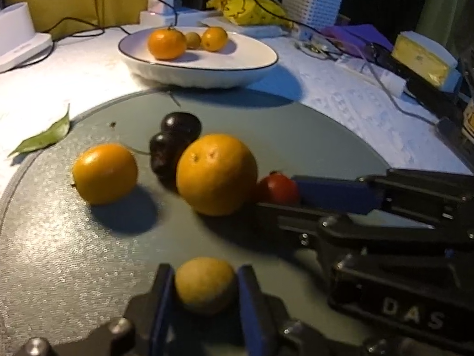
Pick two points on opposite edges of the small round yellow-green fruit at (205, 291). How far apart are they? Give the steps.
Real size ~ 2.5 cm
Edge pixels: (205, 256), (205, 315)
Apparent size = 315 - 256 = 59 px
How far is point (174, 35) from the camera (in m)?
0.267
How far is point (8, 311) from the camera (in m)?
0.106
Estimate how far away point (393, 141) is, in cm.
25.6
